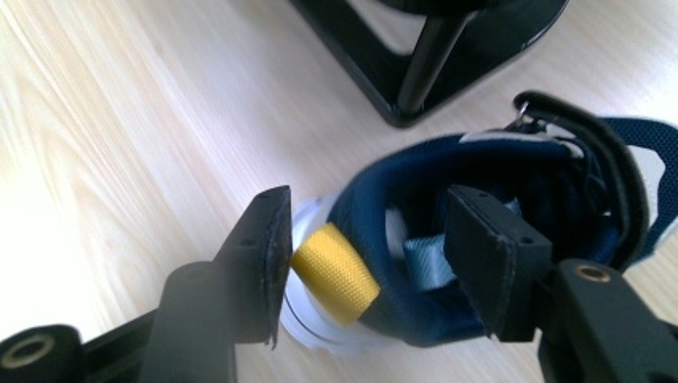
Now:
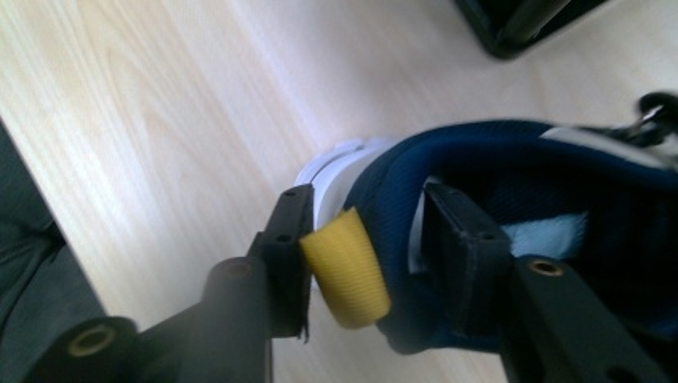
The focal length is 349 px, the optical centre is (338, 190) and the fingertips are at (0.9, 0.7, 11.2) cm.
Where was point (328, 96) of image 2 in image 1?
[252, 163]
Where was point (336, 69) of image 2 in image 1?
[259, 140]
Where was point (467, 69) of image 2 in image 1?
[373, 137]
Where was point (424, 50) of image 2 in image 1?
[335, 122]
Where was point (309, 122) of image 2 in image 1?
[234, 186]
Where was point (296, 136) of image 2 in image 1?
[222, 199]
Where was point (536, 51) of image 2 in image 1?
[428, 122]
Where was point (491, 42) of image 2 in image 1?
[389, 113]
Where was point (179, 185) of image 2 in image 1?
[103, 253]
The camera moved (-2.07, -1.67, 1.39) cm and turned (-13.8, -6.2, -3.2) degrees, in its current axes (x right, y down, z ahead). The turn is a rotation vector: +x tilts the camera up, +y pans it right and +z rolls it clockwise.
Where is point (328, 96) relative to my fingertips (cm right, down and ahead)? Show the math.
In image 1: (252, 163)
Lens distortion: small
With the camera's turn undone = (252, 163) rotated by (13.8, 6.2, 3.2) degrees = (292, 73)
Shift in x = 292 - 328 = -36 px
Pixels from centre = 292 - 338 = -46 px
Depth = (focal length * move right - pixels from centre * move ahead) / shift = (349 * (-2.07) - (-46) * 1.39) / (-36) = (-722.43 - (-63.94)) / (-36) = -658.49 / (-36) = 18.3 cm
Right of the camera = (x - centre x) * depth / focal length = (328 - 338) * 18.3 / 349 = -0.5 cm
Down from the camera = (y - centre y) * depth / focal length = (96 - 190) * 18.3 / 349 = -4.9 cm
Offset = (right, down, depth) - fingertips = (-0.5, -4.9, 18.3) - (0.9, 0.7, 11.2) = (-1.4, -5.6, 7.1) cm
Would closing now pinch that exact spot? no
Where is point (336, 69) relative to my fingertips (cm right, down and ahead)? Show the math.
In image 1: (259, 140)
Lens distortion: small
With the camera's turn undone = (259, 140) rotated by (13.8, 6.2, 3.2) degrees = (300, 48)
Shift in x = 300 - 336 = -36 px
Pixels from centre = 300 - 338 = -38 px
Depth = (focal length * move right - pixels from centre * move ahead) / shift = (349 * (-2.07) - (-38) * 1.39) / (-36) = (-722.43 - (-52.82)) / (-36) = -669.61 / (-36) = 18.6 cm
Right of the camera = (x - centre x) * depth / focal length = (336 - 338) * 18.6 / 349 = -0.1 cm
Down from the camera = (y - centre y) * depth / focal length = (69 - 190) * 18.6 / 349 = -6.4 cm
Offset = (right, down, depth) - fingertips = (-0.1, -6.4, 18.6) - (0.9, 0.7, 11.2) = (-1.0, -7.1, 7.4) cm
Would closing now pinch that exact spot? no
